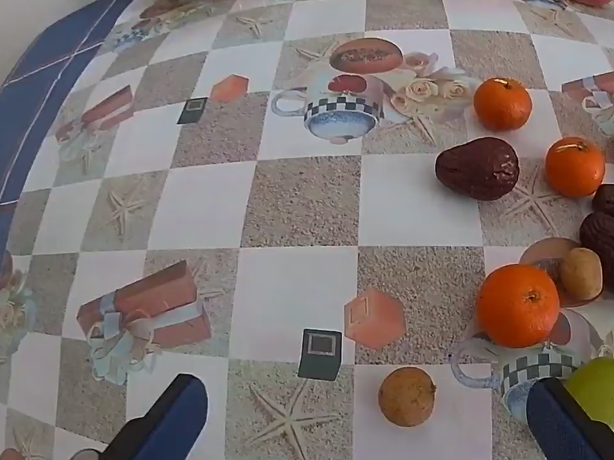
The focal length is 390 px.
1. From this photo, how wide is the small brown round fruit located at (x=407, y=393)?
Approximately 2.3 cm.
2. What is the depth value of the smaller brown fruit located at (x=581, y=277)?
Roughly 16.4 cm.
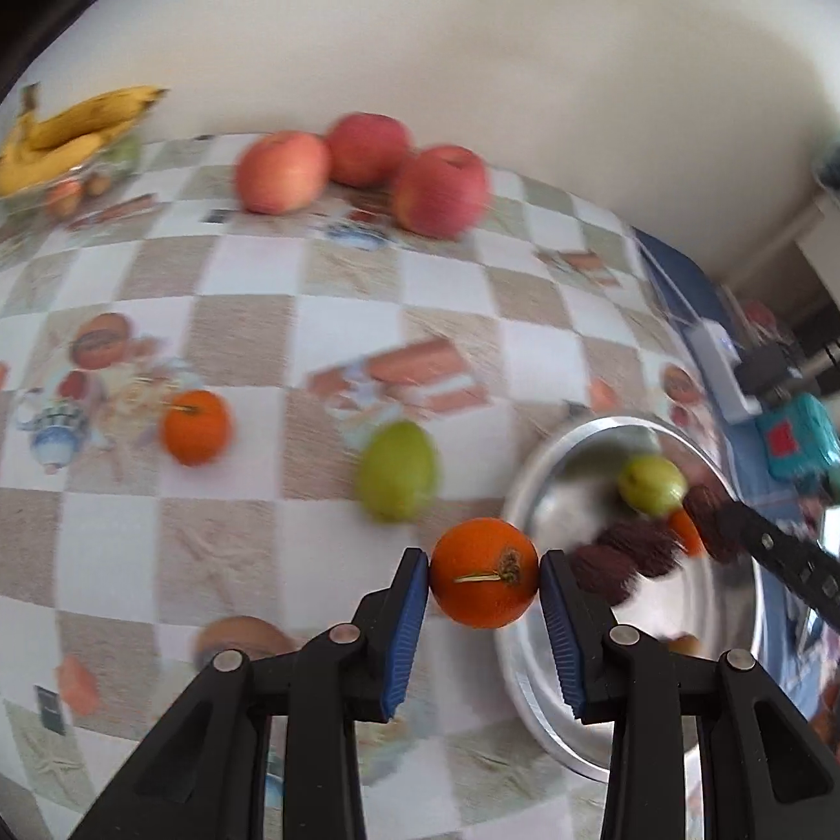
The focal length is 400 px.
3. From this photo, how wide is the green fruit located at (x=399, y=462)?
Approximately 3.4 cm.
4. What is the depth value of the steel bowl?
Roughly 23.1 cm.
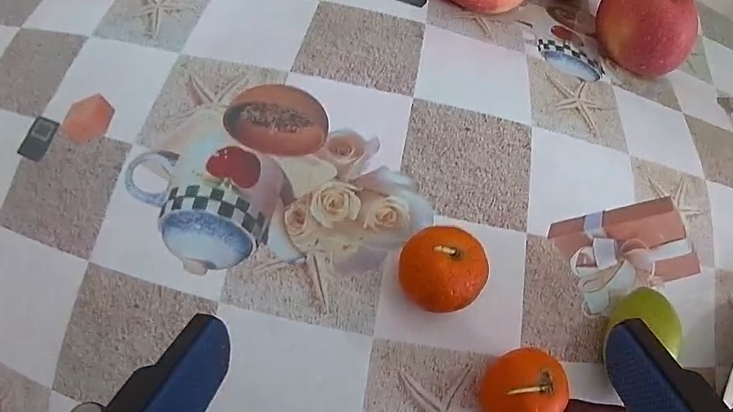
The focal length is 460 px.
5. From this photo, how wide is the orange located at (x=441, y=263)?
Approximately 3.5 cm.
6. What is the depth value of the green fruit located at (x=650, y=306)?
Roughly 17.8 cm.
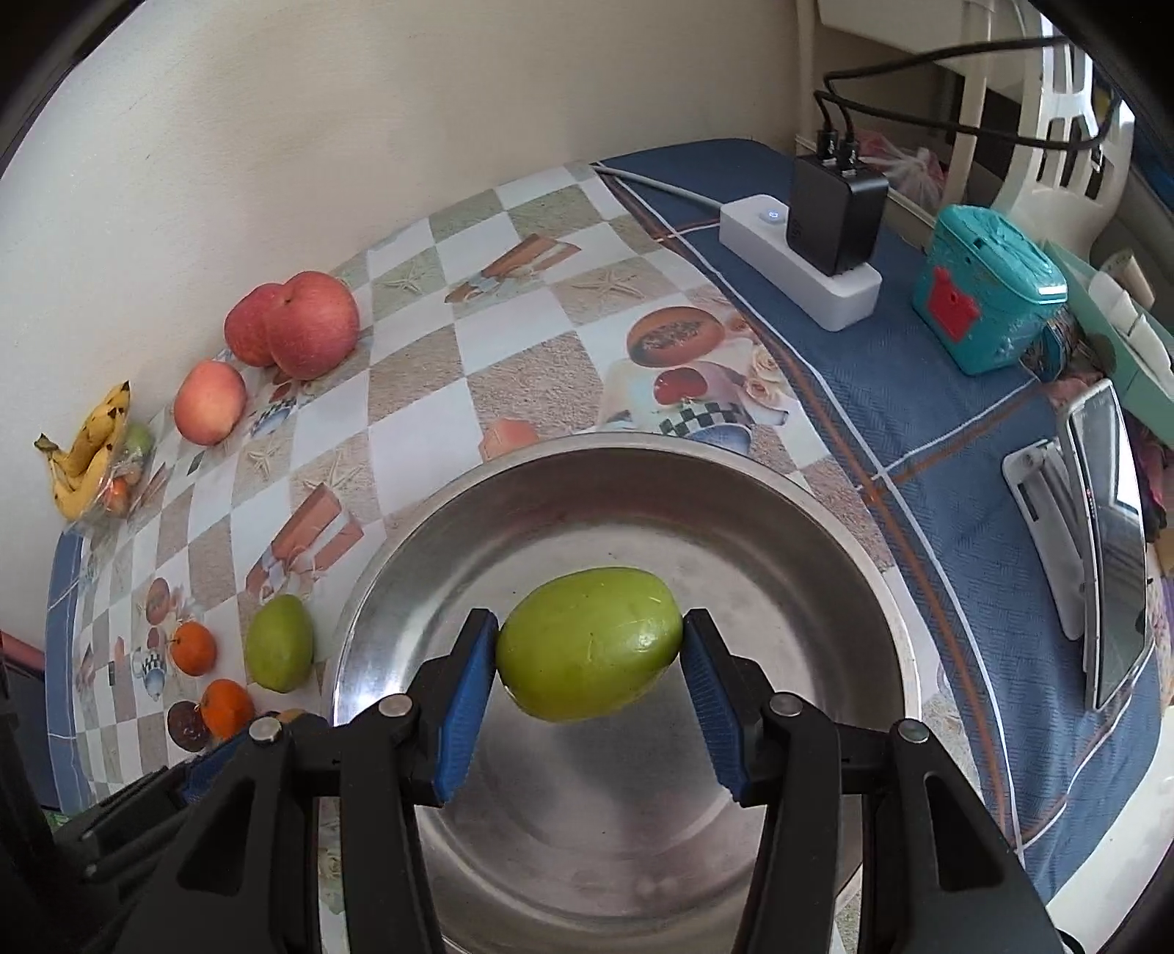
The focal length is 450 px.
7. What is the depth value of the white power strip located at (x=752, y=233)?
Roughly 22.8 cm.
